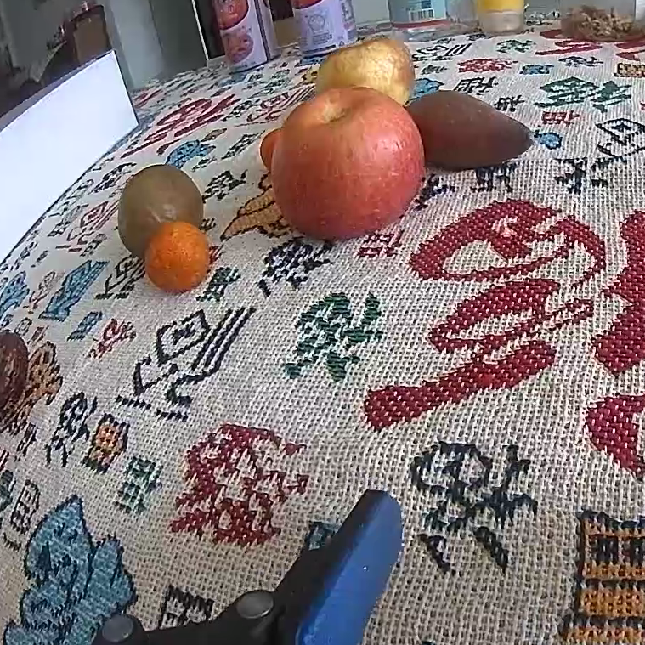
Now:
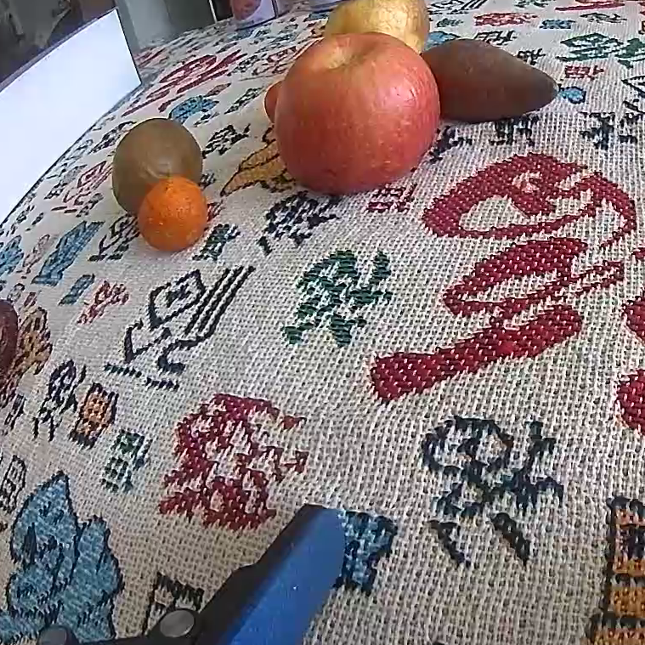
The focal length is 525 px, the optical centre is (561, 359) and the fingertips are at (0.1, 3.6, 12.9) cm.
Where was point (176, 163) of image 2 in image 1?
[180, 209]
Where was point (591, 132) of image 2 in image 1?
[565, 177]
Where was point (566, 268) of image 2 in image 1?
[540, 307]
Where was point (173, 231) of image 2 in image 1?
[179, 274]
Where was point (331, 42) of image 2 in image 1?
[323, 97]
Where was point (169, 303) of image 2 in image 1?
[175, 341]
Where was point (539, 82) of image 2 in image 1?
[516, 133]
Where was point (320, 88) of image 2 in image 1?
[314, 142]
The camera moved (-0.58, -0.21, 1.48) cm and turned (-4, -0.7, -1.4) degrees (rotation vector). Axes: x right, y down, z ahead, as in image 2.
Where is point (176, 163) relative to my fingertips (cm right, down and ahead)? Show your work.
Match in image 1: (180, 209)
Lens distortion: too large to triangulate
Depth by eye ≈ 17.6 cm
Right of the camera ≈ -17.3 cm
Down from the camera ≈ -8.8 cm
From the fingertips = (right, down, depth) - fingertips = (-17.3, -8.8, 17.6) - (0.1, 3.6, 12.9) = (-17.4, -12.4, 4.7) cm
Between the fingers? no
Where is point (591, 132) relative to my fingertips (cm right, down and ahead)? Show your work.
Match in image 1: (565, 177)
Lens distortion: too large to triangulate
Depth by eye ≈ 20.3 cm
Right of the camera ≈ 1.2 cm
Down from the camera ≈ -9.4 cm
From the fingertips = (right, down, depth) - fingertips = (1.2, -9.4, 20.3) - (0.1, 3.6, 12.9) = (1.1, -13.0, 7.4) cm
Between the fingers? no
